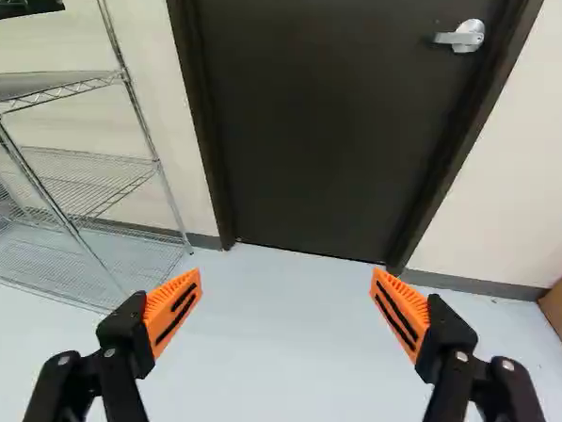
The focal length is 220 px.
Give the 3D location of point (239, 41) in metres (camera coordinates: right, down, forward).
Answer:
(-0.141, -0.573, 0.787)

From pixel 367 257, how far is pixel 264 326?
0.67m

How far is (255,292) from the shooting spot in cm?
111.5

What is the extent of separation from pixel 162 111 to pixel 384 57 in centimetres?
83.5

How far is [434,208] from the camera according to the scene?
0.92m

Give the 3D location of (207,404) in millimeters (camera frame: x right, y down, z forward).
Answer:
(-266, 700, 763)

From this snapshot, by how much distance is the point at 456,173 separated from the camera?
2.710 feet

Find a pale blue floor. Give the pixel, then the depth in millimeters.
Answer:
[282, 364], 870 millimeters

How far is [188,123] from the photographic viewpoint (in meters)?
0.94

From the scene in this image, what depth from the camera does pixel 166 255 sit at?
4.221ft

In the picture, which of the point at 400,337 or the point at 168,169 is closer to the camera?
the point at 400,337

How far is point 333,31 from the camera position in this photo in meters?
0.72

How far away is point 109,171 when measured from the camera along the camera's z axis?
1131mm

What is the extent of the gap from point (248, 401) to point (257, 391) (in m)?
0.04

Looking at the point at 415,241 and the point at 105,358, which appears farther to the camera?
the point at 415,241

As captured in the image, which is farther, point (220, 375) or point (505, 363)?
point (220, 375)

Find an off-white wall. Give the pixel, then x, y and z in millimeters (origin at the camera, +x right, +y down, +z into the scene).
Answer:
[528, 167], at (875, -155, 775)

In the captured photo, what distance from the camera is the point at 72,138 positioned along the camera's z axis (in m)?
1.06

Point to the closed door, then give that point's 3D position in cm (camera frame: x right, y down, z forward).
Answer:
(310,130), at (11.5, -31.7, 90.6)

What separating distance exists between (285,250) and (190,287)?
1.17 m
